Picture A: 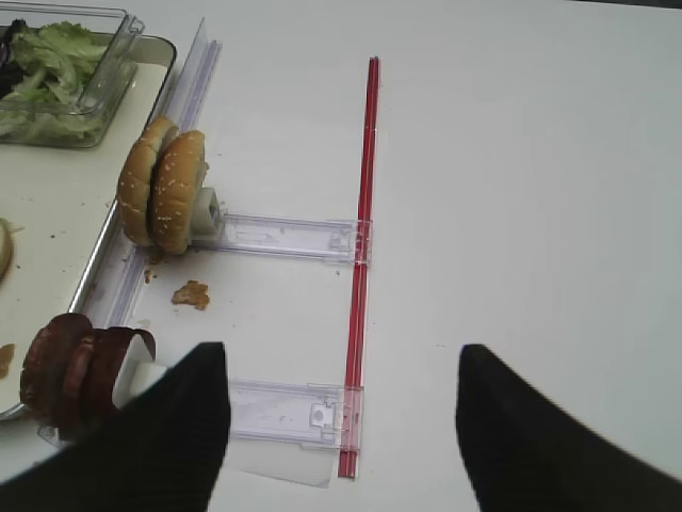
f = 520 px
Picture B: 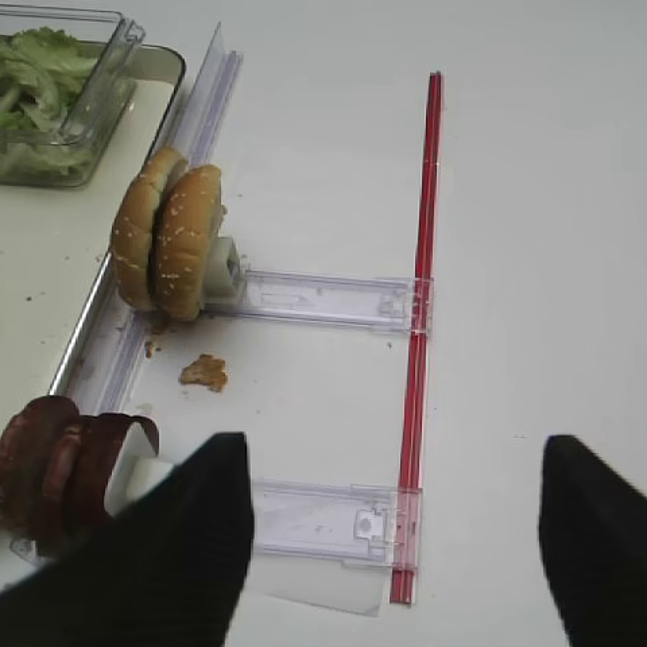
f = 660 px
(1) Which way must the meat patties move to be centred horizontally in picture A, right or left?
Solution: right
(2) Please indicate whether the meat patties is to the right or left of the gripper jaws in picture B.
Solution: left
